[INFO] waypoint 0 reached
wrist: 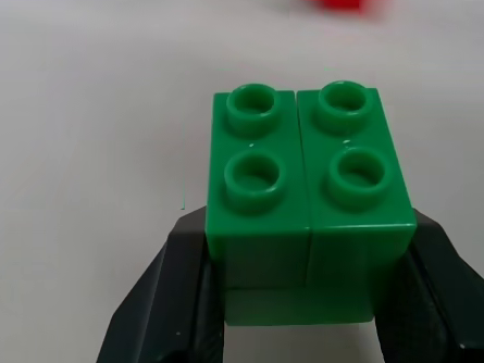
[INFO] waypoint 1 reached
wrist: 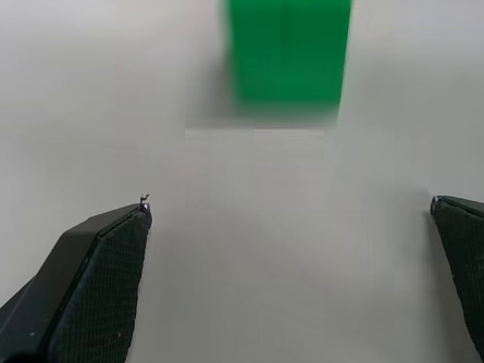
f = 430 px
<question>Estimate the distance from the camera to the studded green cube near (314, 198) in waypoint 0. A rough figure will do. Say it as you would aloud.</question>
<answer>seven centimetres</answer>
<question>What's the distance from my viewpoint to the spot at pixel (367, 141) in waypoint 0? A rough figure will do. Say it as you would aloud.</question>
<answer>eight centimetres</answer>
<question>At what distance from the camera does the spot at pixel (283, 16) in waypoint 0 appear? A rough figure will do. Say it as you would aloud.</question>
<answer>twenty centimetres</answer>
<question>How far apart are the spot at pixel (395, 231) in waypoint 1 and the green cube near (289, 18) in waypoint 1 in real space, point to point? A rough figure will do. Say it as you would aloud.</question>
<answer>six centimetres</answer>
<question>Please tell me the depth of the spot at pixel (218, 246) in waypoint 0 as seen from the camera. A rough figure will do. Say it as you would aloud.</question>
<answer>seven centimetres</answer>
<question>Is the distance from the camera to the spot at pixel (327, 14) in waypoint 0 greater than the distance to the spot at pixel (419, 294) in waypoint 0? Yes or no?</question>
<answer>yes</answer>
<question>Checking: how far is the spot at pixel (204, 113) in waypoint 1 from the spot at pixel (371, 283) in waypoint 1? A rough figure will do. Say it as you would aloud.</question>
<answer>seven centimetres</answer>
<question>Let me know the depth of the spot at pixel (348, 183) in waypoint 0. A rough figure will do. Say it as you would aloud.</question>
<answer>seven centimetres</answer>
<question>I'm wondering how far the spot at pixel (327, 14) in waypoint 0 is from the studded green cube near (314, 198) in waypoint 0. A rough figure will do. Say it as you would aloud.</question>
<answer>fifteen centimetres</answer>
